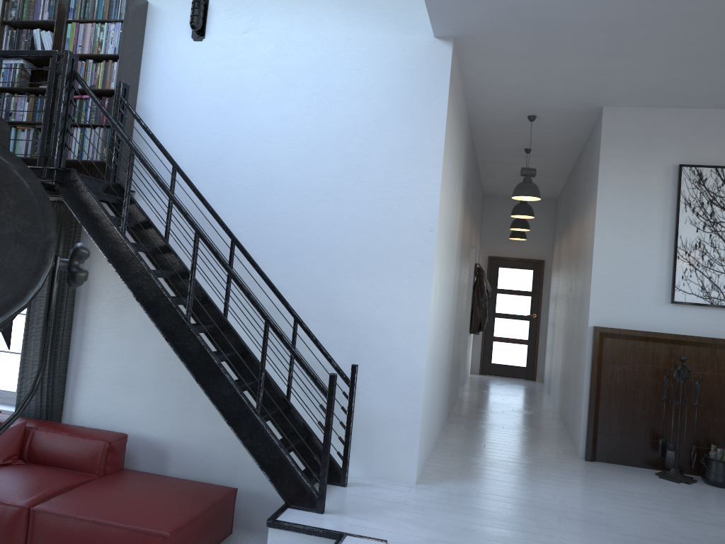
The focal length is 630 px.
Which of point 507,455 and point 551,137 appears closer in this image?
point 507,455

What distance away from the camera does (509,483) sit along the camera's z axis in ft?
15.6

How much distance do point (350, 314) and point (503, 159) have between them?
4729 millimetres

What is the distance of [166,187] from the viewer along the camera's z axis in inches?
165

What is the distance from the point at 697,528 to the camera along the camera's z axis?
163 inches

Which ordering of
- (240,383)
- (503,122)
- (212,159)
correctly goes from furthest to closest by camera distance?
(503,122)
(212,159)
(240,383)

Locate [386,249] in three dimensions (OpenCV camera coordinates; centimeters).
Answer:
(18, 2, 470)

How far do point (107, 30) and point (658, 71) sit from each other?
4.46 meters

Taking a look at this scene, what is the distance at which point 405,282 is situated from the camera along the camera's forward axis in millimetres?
4646

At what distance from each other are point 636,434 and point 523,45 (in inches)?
140

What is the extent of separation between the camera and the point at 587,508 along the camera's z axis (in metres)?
4.34

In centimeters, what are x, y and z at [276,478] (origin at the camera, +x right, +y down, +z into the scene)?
(-53, 142, 386)

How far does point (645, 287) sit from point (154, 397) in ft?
14.5

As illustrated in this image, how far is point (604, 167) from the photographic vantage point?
19.5 feet

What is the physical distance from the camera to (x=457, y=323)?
24.0 feet

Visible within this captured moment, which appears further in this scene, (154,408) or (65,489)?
(154,408)

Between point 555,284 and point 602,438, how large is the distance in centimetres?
472

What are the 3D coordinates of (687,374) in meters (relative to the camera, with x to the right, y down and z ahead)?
(2.78, 1.09, 5.38)

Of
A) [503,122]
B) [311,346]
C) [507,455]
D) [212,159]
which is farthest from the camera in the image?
[503,122]

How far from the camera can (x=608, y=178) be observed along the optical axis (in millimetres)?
5926

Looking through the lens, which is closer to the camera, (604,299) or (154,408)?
(154,408)

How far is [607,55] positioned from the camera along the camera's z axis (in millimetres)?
4795

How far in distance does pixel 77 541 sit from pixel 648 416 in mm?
4688
